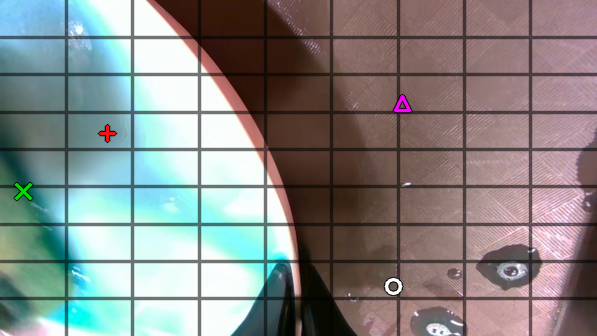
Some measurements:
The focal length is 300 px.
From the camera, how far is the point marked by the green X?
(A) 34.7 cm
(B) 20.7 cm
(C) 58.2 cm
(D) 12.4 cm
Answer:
D
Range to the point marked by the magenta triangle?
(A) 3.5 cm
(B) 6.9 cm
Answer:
B
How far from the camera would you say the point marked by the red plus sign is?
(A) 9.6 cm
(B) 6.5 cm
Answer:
A
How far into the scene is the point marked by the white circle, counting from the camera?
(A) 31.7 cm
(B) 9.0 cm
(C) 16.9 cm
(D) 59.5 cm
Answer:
B
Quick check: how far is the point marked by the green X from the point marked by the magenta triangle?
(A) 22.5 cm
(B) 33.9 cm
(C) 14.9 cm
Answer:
C
